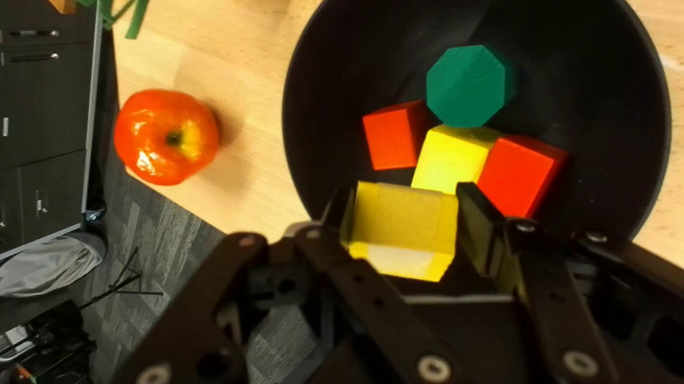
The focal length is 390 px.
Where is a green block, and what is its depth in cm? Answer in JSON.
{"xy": [471, 76], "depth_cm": 18.2}
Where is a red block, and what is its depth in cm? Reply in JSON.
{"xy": [523, 163], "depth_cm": 18.2}
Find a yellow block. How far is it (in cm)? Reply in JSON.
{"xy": [457, 147], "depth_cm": 19.8}
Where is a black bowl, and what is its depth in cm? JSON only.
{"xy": [590, 105], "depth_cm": 17.9}
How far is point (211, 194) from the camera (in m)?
0.379
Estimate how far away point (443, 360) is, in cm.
6.7
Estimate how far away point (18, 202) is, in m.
1.847
